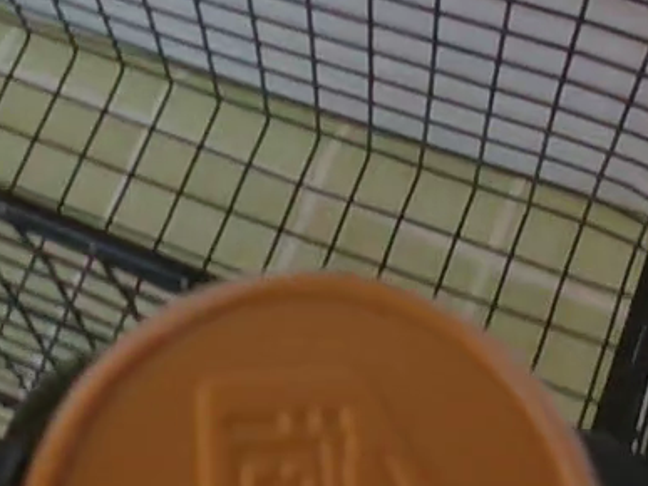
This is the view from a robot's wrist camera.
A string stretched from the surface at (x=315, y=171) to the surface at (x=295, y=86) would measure 25 millimeters.
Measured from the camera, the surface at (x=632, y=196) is 413 millimeters away.
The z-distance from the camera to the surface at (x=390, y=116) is 416 millimeters.
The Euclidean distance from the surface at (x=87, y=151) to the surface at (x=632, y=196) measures 148 millimeters.
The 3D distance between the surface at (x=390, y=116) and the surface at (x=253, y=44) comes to 42 millimeters.
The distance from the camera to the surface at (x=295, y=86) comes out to 421 millimeters.
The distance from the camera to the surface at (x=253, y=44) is 410 millimeters.
